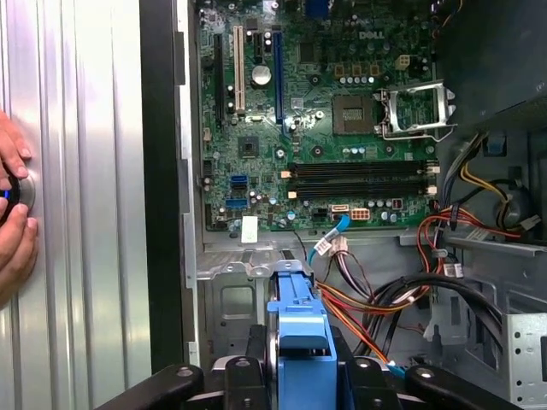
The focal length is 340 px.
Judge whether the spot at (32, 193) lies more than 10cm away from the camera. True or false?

True.

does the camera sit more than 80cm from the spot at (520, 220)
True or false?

False.

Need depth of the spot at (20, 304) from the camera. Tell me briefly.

Maybe 36.3cm.

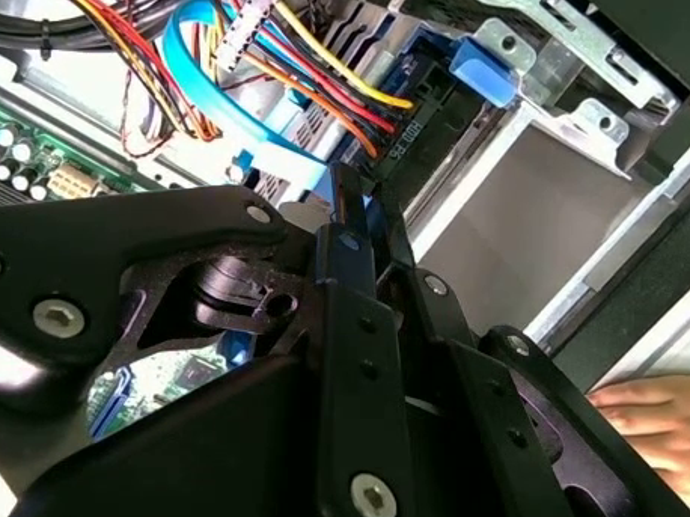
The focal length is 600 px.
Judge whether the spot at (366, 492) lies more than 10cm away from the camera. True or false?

False.

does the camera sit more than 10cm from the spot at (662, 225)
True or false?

True.

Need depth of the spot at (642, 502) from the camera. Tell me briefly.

Maybe 9.1cm.

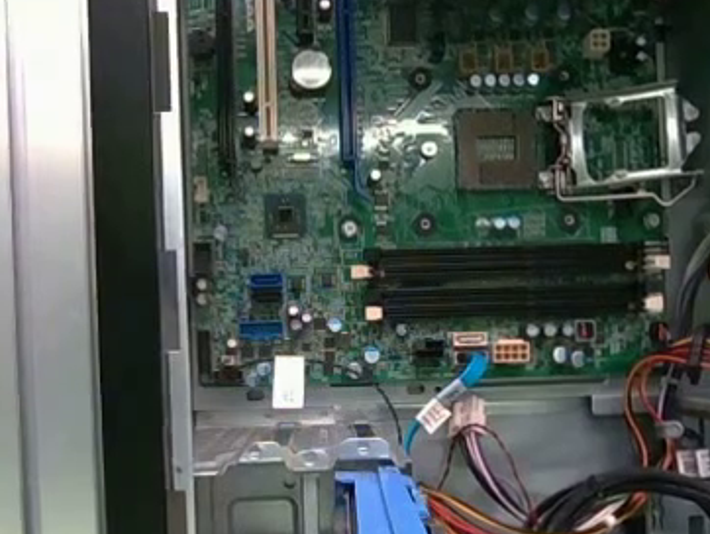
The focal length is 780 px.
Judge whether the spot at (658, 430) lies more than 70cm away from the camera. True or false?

False.

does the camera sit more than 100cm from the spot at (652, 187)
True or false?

False.

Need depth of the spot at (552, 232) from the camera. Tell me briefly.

Maybe 40.9cm.

